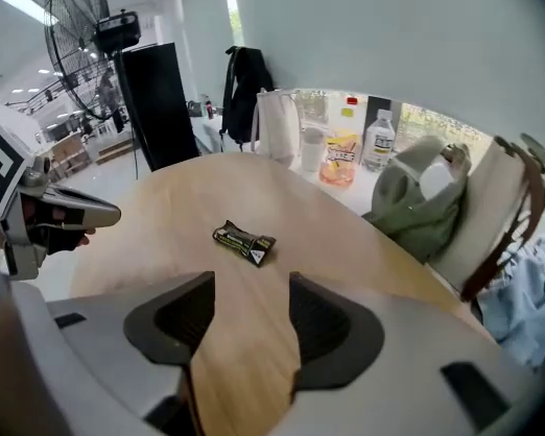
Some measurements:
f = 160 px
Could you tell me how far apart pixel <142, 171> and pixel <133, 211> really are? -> 200.6 cm
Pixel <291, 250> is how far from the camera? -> 21.1 cm
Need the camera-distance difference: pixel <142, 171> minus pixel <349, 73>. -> 125.5 cm
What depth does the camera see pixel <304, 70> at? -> 44.6 cm
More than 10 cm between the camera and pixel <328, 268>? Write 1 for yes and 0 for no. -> 1
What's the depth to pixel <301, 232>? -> 23.3 cm
